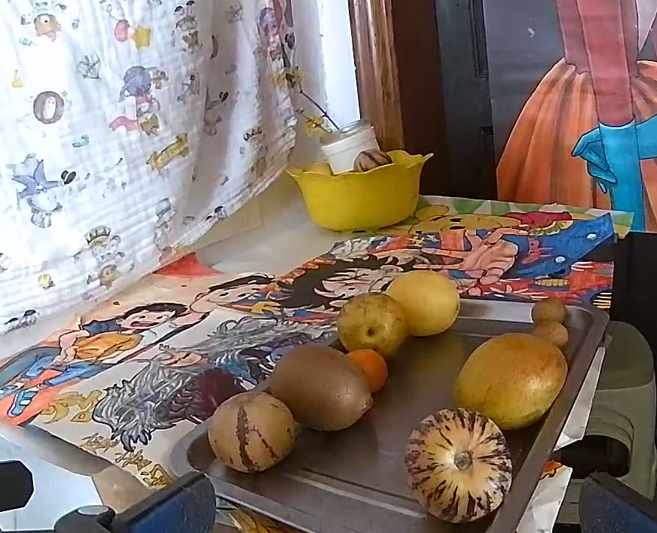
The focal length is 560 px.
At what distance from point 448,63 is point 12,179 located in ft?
2.869

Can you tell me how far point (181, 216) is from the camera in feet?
2.285

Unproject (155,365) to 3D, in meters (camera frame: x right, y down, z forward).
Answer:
(-0.145, 0.078, 0.448)

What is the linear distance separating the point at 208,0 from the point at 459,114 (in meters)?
0.605

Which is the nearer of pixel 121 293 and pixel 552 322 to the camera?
pixel 552 322

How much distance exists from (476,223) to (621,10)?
54.3 centimetres

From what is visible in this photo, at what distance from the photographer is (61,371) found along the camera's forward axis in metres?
0.471

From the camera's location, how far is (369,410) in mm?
354

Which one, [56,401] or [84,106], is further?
[84,106]

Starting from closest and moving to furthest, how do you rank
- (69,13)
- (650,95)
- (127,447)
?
(127,447), (69,13), (650,95)

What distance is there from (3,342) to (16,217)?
5.09 inches

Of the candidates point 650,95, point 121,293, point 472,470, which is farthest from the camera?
point 650,95

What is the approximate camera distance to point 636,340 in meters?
0.924

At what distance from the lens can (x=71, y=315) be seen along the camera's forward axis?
0.582 m

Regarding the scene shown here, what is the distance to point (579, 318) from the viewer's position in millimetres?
414

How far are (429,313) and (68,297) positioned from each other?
0.368 meters

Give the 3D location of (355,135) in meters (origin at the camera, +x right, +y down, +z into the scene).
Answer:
(0.036, -0.191, 0.802)

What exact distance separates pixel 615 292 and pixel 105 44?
1012 mm

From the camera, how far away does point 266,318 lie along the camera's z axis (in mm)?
542

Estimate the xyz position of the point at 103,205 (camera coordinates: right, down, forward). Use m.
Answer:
(-0.244, -0.070, 0.577)

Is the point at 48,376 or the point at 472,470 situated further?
the point at 48,376

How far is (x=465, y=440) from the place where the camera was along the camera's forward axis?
0.233 meters

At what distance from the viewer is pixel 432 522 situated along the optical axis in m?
0.242
